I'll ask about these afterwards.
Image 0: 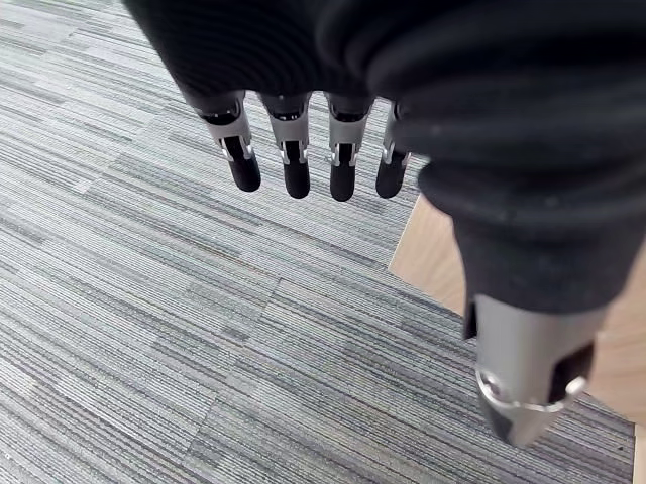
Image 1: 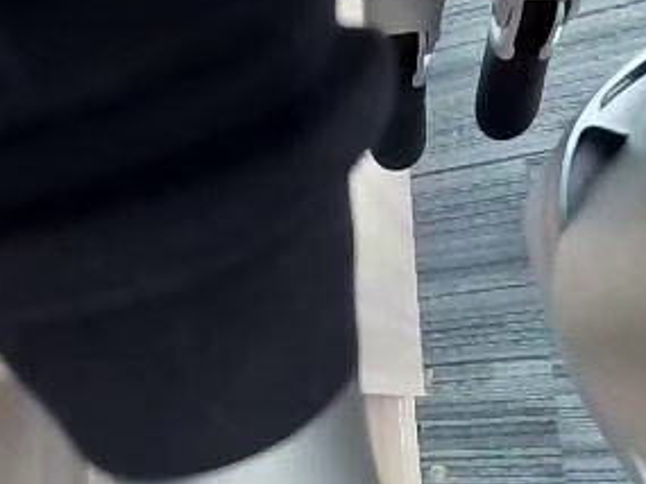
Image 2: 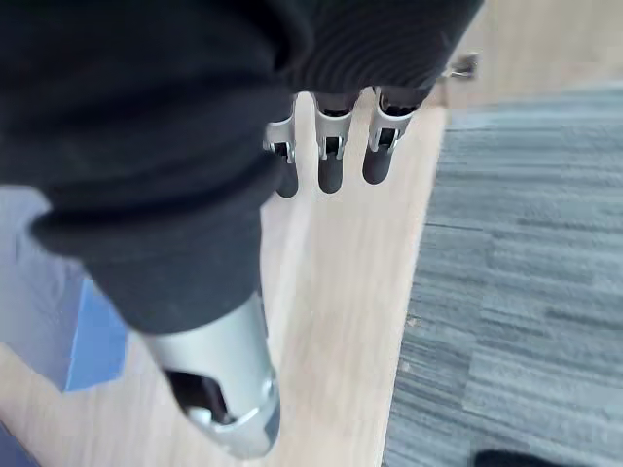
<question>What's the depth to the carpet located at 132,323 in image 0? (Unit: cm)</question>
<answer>52</answer>
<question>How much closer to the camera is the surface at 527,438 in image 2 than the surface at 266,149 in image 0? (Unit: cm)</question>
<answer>22</answer>
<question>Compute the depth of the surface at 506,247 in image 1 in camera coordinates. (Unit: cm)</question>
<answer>63</answer>
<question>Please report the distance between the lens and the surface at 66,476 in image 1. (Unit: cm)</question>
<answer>19</answer>
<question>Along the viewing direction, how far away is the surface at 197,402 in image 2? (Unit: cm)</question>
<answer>6</answer>
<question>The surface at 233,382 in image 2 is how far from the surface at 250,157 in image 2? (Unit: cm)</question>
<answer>5</answer>
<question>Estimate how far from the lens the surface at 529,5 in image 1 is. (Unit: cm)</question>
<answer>17</answer>
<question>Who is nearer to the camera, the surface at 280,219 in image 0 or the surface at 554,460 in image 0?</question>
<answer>surface at 554,460 in image 0</answer>
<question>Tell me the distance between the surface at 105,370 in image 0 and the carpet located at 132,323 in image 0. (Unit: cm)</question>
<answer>8</answer>
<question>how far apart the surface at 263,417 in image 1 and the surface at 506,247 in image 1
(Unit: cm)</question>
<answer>60</answer>
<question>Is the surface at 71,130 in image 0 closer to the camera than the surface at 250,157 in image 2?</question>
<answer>no</answer>
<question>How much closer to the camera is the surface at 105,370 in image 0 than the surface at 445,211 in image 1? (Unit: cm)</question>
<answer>18</answer>
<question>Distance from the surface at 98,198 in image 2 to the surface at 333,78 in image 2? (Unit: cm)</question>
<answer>5</answer>
